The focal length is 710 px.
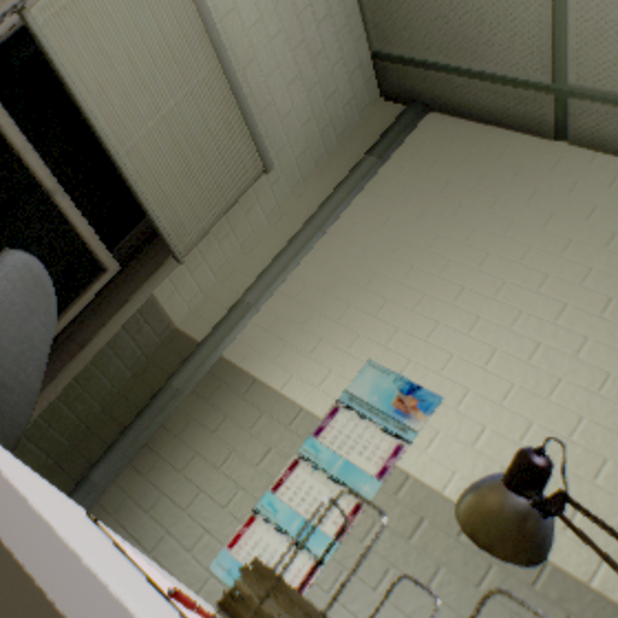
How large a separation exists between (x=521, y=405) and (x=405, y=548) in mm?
663

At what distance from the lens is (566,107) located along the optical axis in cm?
316

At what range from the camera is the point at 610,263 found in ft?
9.52

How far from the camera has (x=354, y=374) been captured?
290 centimetres

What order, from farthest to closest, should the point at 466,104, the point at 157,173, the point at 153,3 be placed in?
the point at 466,104, the point at 157,173, the point at 153,3

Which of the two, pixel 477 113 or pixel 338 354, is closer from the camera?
pixel 338 354

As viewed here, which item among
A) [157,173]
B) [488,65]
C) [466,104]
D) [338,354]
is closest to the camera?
[157,173]

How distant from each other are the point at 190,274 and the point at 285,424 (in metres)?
0.86

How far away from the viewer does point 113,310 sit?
116 inches

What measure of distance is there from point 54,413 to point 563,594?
1980mm

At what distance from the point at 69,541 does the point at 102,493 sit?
239cm

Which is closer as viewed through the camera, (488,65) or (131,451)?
(131,451)

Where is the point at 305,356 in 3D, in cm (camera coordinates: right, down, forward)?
(-3, 19, 301)

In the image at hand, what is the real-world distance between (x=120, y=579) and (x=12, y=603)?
0.12 meters

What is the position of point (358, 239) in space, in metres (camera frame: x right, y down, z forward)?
(0.21, -0.33, 3.31)

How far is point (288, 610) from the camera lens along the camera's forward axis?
2.09 ft

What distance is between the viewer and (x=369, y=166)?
3491 millimetres

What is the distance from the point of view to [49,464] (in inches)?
118

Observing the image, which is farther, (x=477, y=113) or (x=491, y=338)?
(x=477, y=113)

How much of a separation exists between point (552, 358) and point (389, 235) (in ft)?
3.01

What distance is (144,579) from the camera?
87 centimetres

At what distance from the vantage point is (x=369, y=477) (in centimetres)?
263

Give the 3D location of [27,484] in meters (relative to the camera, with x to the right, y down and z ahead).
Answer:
(-0.31, 0.19, 0.76)
